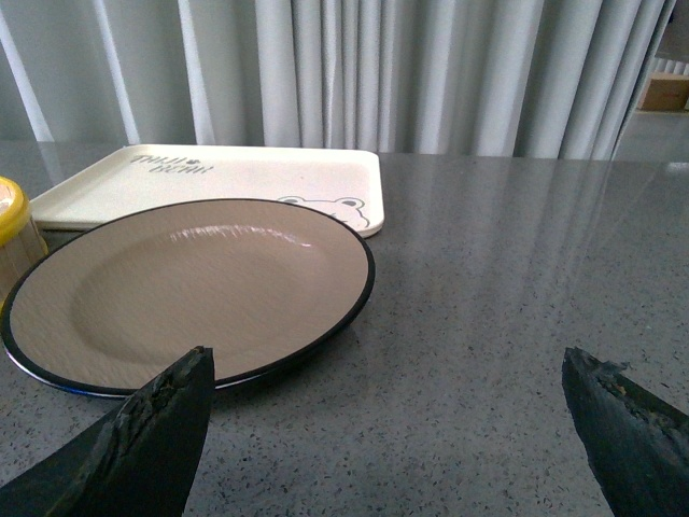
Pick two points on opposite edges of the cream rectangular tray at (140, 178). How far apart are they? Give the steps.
Actual size ≈ 39.3 cm
Opposite edges: (57, 186), (381, 193)
Size in pixels = √((381 − 57)² + (193 − 186)²) = 324 px
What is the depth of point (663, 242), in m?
0.438
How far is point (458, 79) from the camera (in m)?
0.657
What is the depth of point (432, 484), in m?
0.210
